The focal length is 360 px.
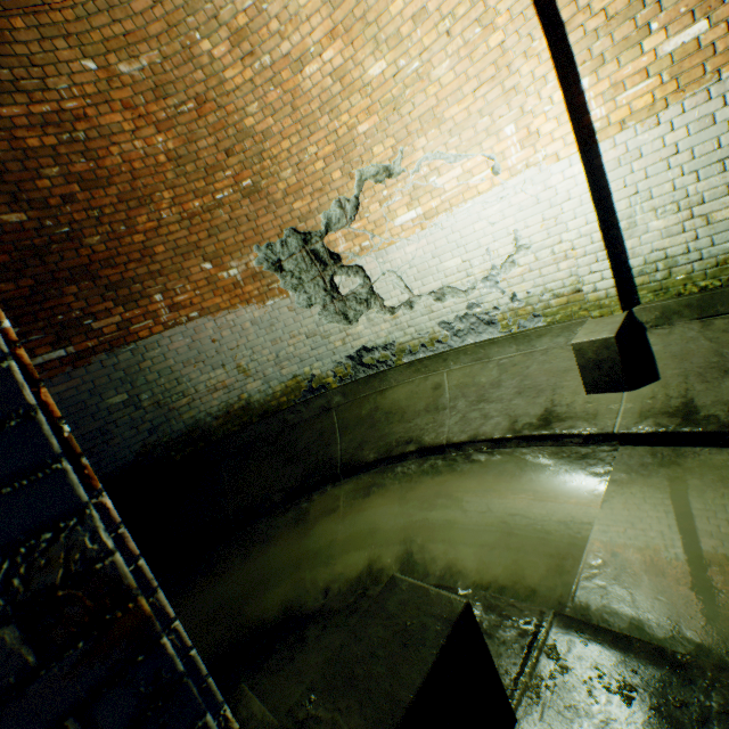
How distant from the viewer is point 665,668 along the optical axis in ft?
4.39

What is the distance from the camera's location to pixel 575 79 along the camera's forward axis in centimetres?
323

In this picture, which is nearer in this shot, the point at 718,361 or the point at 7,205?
the point at 718,361

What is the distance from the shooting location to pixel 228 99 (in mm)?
4004

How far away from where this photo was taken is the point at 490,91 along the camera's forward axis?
3609 mm

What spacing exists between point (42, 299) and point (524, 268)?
5.51m

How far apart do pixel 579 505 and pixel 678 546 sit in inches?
22.1

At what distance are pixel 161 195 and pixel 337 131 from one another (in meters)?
2.28

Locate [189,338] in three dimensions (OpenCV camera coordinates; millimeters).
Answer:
(-2391, -350, 4984)

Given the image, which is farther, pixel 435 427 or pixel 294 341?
pixel 294 341

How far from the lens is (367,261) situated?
16.2ft

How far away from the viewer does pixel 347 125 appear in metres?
4.25

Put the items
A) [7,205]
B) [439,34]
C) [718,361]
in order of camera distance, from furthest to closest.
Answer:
[7,205] > [439,34] > [718,361]

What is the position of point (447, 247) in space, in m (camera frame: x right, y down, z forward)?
(1.02, -1.44, 4.50)

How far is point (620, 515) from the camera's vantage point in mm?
2213

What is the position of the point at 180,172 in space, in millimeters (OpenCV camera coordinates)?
(-2222, -2318, 4402)

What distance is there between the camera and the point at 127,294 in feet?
15.2

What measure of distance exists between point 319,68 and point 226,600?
512 cm

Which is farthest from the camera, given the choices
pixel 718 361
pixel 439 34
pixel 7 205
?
pixel 7 205

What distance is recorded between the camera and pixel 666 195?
319cm

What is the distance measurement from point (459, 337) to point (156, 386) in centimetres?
406

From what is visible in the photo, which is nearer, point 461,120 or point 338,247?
point 461,120

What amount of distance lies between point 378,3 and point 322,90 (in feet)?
3.04
